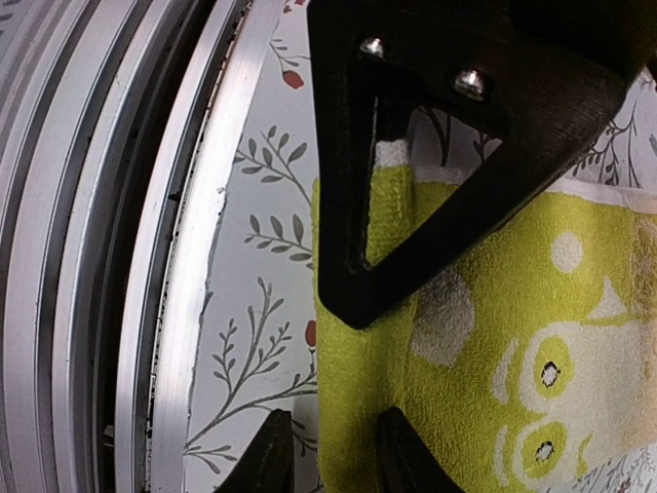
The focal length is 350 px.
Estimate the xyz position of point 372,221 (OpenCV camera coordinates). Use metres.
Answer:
(0.010, -0.005, 0.083)

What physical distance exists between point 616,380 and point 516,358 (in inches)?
2.44

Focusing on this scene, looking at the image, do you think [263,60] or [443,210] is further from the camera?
[263,60]

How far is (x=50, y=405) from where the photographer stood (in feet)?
0.321

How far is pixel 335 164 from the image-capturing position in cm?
7.7

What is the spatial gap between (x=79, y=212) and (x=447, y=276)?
0.419 feet

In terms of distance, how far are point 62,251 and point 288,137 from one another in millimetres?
94

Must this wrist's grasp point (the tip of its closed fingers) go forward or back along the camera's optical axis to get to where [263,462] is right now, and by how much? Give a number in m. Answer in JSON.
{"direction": "back", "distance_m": 0.029}

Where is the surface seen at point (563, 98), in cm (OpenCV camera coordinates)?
(3.6, -2.3, 4.3)

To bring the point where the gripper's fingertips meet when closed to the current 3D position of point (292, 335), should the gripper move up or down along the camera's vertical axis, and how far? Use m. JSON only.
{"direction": "up", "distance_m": 0.023}

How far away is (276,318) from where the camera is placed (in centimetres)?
11.0

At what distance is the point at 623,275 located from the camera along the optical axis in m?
0.109

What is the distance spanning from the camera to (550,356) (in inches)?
4.10

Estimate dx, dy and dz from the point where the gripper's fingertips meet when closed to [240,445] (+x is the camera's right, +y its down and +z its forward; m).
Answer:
(-0.033, 0.018, 0.012)

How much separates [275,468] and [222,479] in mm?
61

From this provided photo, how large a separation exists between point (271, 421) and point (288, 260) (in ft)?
0.164

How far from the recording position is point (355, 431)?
9.0 cm

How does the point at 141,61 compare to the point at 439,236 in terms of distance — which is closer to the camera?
the point at 439,236

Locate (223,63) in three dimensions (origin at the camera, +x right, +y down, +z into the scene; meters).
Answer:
(-0.042, -0.070, 0.120)

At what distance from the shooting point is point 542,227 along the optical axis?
105 mm

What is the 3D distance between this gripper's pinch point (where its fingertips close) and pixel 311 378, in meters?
0.020

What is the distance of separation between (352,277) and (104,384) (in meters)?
0.118

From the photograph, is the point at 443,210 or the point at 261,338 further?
the point at 261,338

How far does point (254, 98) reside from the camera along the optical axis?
0.114 m

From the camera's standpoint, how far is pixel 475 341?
0.102 m
